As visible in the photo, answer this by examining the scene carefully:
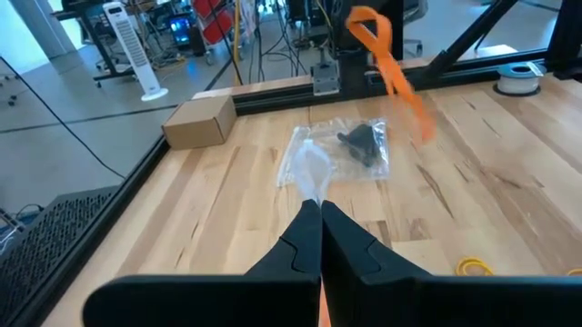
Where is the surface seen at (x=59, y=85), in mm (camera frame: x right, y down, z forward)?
(-3404, -1172, 4243)

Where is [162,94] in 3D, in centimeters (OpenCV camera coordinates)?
(-141.0, -76.8, 315.7)

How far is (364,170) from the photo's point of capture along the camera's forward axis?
1.306 ft

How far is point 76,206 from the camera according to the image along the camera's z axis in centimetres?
72.3

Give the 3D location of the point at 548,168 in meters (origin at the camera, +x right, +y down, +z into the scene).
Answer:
(0.301, 0.003, 0.343)

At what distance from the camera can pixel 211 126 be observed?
516mm

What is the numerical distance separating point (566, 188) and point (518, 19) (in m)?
3.643

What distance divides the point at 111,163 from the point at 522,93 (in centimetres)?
238.0

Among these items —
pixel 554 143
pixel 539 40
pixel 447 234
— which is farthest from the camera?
pixel 539 40

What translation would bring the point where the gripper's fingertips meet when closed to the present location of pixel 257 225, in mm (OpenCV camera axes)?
(-53, 52, 245)

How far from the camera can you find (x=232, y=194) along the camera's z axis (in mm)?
411

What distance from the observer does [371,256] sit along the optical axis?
2.59 inches

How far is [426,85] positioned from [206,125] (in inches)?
16.29

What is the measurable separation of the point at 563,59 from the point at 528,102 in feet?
0.439

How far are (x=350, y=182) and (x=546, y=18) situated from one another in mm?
3709

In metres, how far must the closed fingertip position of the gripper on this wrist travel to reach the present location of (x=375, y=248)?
0.041

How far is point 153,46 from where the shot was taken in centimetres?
373.6

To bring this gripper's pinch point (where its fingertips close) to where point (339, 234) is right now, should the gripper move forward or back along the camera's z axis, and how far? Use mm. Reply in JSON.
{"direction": "back", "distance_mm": 32}

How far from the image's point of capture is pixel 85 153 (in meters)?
2.349

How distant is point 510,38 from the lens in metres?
2.573

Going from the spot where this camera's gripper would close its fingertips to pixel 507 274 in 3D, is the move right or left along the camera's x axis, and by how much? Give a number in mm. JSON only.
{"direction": "right", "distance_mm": 176}

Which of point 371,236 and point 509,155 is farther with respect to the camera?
point 509,155

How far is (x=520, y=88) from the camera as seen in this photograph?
476mm

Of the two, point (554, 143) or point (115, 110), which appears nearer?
point (554, 143)

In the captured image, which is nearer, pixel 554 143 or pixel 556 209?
pixel 556 209

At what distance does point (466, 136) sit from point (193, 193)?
0.405m

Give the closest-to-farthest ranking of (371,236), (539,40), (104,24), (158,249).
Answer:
(371,236)
(158,249)
(539,40)
(104,24)
